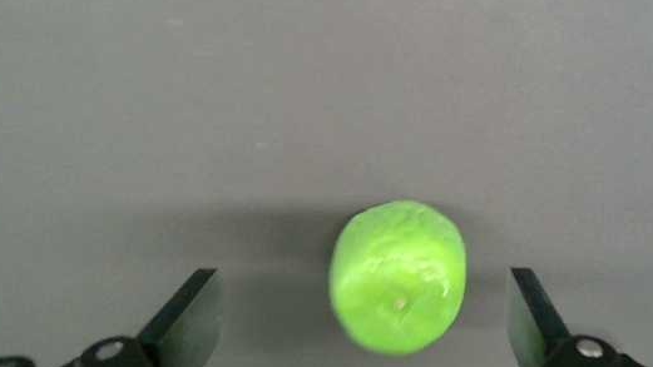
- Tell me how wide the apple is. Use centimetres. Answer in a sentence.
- Measured across, the apple comes to 6.7cm.
